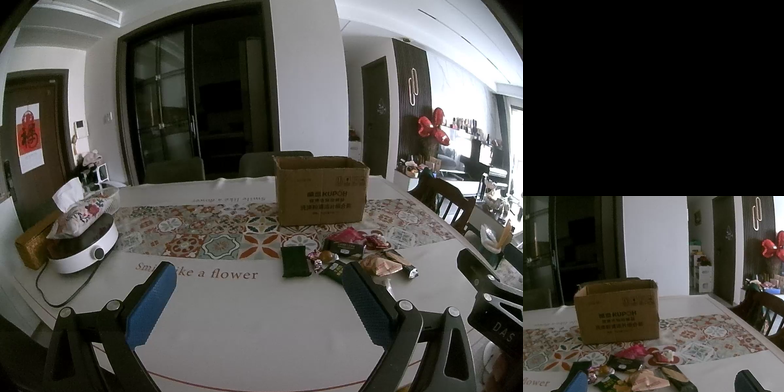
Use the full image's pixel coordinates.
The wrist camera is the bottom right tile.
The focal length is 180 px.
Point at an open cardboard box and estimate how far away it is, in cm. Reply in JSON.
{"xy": [617, 314], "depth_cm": 47.5}
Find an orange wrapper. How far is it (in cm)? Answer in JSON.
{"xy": [649, 382], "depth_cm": 30.4}
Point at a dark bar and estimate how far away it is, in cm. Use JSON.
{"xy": [680, 379], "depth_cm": 33.1}
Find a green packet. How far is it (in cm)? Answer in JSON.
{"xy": [616, 390], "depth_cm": 31.5}
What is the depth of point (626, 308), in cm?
47.2
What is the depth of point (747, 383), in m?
0.087
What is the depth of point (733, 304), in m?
3.016
